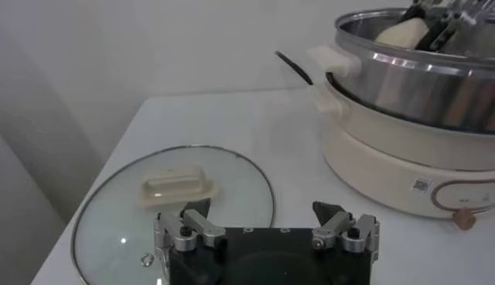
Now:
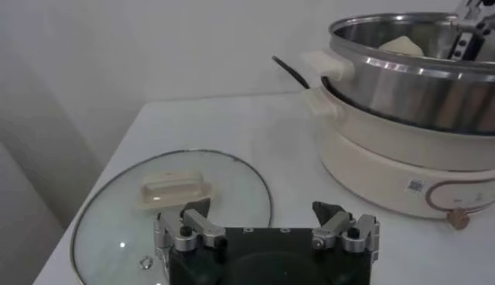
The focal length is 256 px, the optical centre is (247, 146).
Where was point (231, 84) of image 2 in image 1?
[234, 79]
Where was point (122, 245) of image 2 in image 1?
[123, 240]
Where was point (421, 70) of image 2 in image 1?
[430, 66]
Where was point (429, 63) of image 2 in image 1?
[438, 59]
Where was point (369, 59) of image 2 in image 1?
[376, 54]
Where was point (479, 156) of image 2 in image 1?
[488, 155]
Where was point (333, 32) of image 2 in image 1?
[339, 26]
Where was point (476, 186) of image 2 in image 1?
[483, 186]
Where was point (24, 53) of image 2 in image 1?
[24, 47]
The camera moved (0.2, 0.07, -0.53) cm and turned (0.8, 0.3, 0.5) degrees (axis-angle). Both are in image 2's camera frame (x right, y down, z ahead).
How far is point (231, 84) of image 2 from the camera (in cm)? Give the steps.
Match in image 1: (234, 79)
Lens distortion: small
With the camera's turn undone = (234, 79) rotated by (-0.8, -0.3, -0.5) degrees = (232, 83)
Disparity in x = 232 - 231 = 1 px, too small to triangulate
Depth by eye ≈ 66.4 cm
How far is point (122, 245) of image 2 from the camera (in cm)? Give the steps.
Match in image 1: (123, 240)
Lens distortion: small
With the camera's turn undone = (123, 240) rotated by (-0.8, -0.3, -0.5) degrees = (122, 245)
Disparity in x = 122 - 122 = 0 px, too small to triangulate
Depth by eye ≈ 32.3 cm
